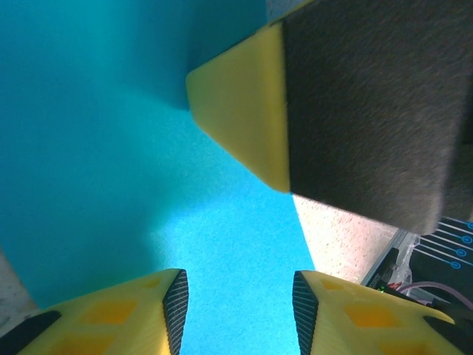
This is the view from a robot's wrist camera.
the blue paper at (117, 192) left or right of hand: left
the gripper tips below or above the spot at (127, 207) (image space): below
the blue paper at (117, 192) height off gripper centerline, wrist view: up by 3.2 cm
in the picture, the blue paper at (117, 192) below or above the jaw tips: above
